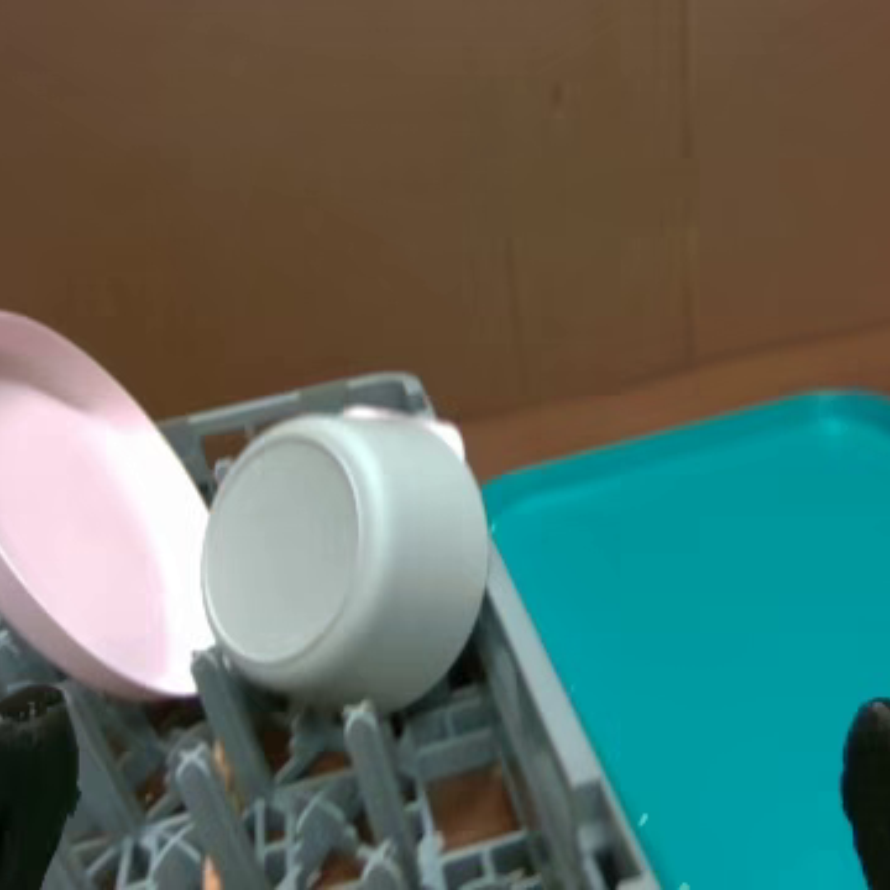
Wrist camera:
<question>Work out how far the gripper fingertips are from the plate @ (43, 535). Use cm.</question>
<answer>Around 29.0 centimetres, I'd say.</answer>
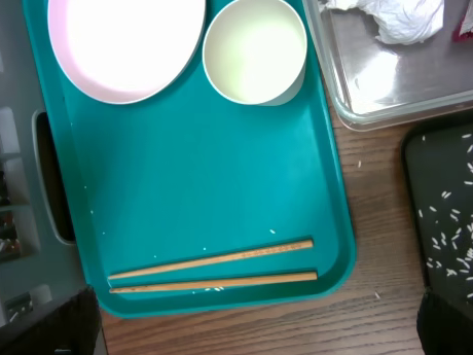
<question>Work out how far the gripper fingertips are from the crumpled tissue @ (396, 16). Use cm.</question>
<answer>Around 24.6 centimetres, I'd say.</answer>
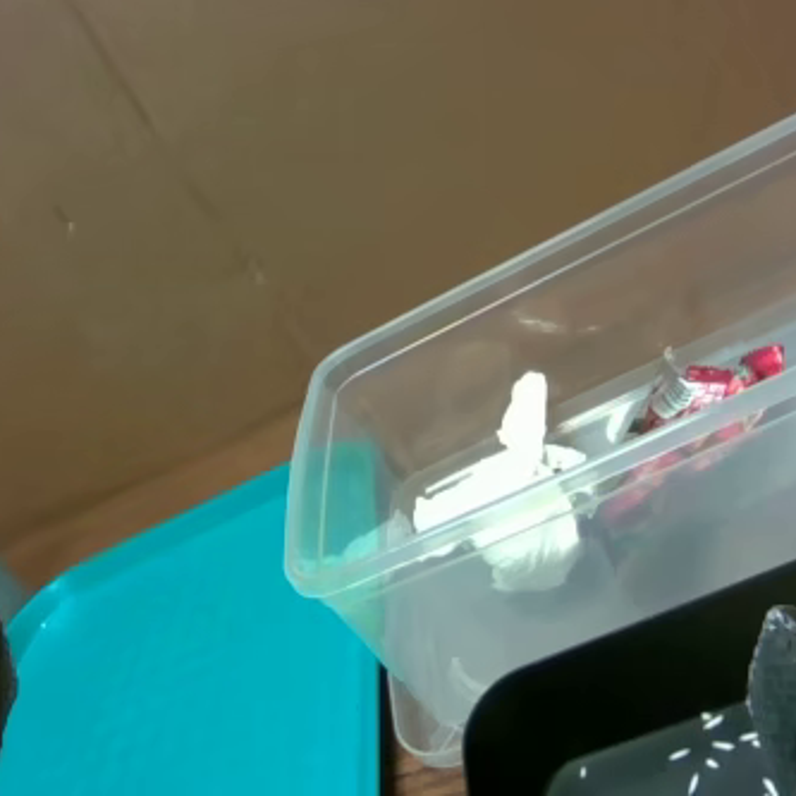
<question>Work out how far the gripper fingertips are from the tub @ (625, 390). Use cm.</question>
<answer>Around 35.4 centimetres, I'd say.</answer>
